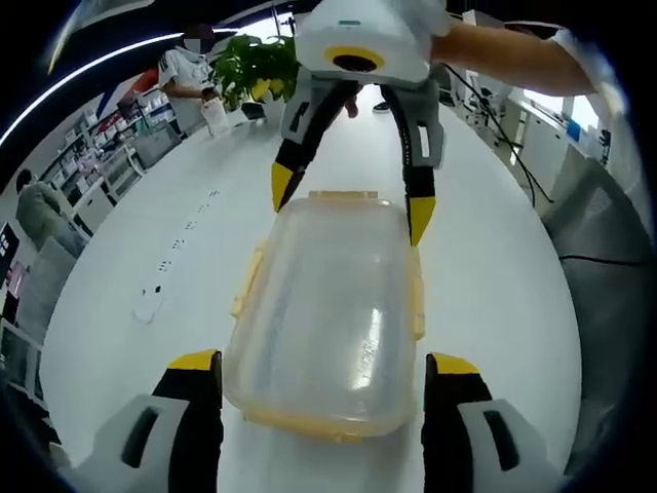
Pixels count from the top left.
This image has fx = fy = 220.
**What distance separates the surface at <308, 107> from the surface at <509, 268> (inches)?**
10.8 inches

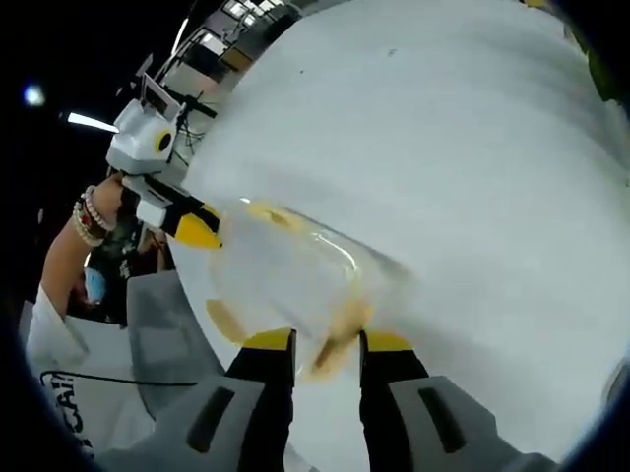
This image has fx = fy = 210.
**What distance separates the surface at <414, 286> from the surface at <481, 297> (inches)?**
2.3 inches

